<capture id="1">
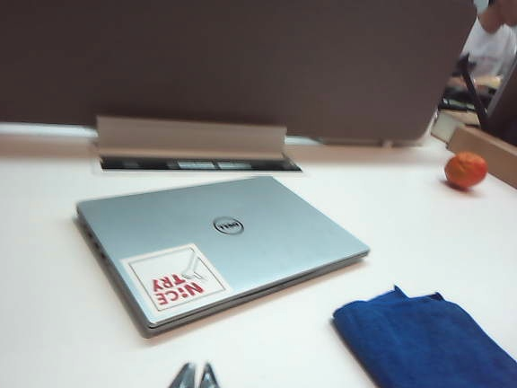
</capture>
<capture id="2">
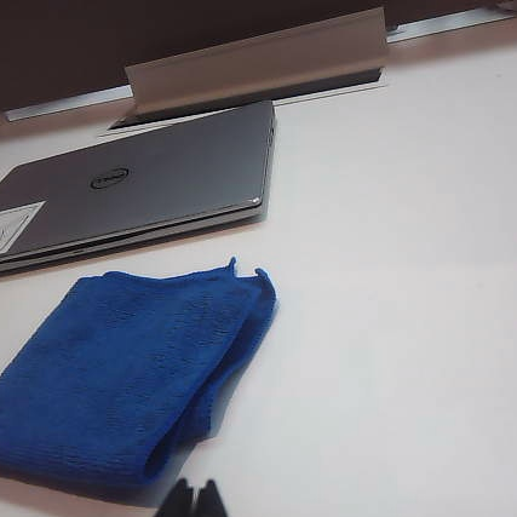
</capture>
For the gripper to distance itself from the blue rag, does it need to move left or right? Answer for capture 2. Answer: right
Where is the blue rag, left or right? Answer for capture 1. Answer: right
